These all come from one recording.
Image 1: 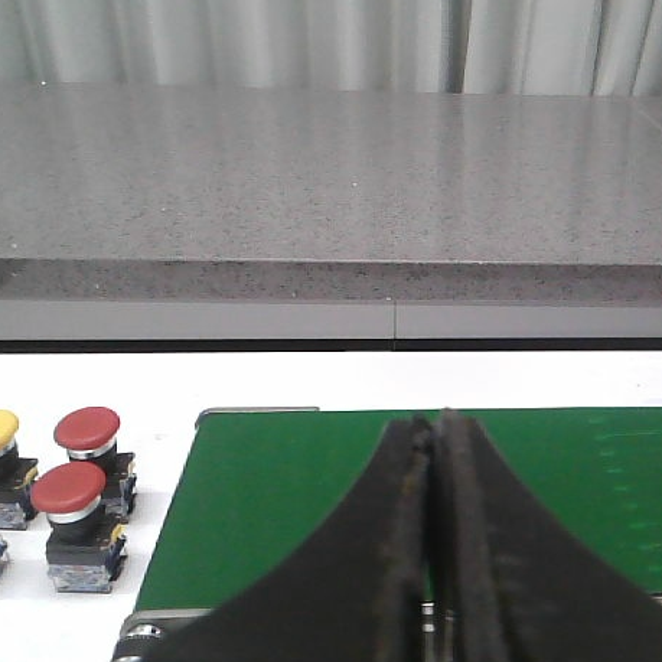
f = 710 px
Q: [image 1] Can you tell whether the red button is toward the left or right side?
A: left
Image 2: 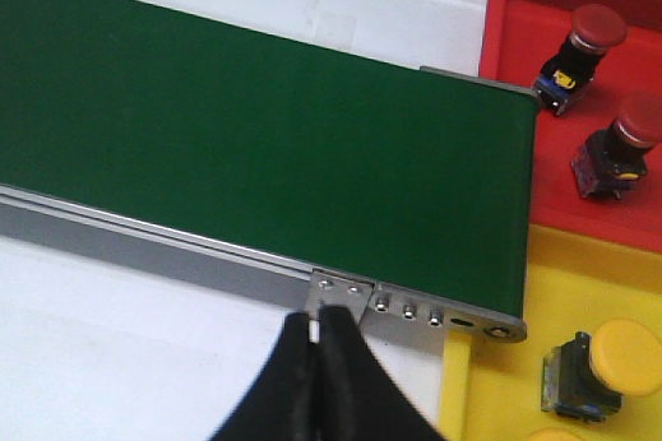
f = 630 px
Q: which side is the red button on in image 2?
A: right
